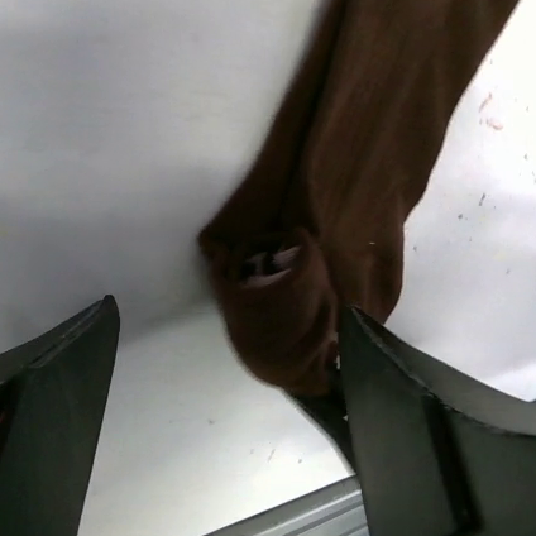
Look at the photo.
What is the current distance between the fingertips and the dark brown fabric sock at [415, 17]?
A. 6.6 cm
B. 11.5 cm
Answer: B. 11.5 cm
